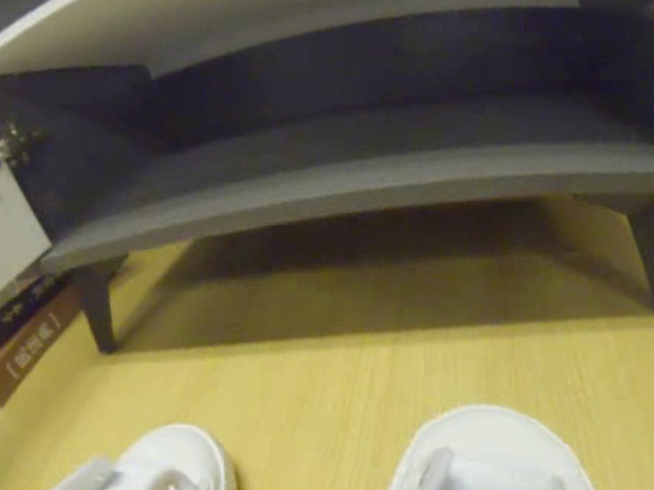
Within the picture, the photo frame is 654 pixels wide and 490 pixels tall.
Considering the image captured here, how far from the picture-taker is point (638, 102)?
0.968 ft

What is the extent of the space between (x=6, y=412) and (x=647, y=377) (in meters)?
0.528

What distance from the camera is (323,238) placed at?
1.619 feet

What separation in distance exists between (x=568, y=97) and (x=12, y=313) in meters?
0.605

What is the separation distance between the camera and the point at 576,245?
374mm

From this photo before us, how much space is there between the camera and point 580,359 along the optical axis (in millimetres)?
256

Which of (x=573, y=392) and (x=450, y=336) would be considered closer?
(x=573, y=392)

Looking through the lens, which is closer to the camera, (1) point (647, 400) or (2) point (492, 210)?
(1) point (647, 400)

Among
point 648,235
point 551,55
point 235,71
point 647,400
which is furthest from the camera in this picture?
point 235,71

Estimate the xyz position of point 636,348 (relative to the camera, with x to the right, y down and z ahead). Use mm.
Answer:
(192, 62, 250)

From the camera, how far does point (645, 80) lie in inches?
10.53

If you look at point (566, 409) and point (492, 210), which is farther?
point (492, 210)

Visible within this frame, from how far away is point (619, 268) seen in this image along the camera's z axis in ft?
1.085

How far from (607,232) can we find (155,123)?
0.492 m

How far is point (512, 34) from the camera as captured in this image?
433 mm

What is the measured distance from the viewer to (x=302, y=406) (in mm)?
280

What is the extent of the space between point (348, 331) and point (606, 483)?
0.209 meters

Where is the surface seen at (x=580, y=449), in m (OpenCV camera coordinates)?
(0.128, 0.110, 0.197)

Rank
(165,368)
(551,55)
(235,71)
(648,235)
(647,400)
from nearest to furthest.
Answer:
(647,400) → (648,235) → (165,368) → (551,55) → (235,71)

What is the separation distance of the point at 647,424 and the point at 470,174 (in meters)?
0.179

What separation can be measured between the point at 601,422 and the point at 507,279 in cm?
16.1

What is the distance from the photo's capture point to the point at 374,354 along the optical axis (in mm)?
309

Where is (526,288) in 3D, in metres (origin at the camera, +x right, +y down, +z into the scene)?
(0.146, 0.031, 0.335)
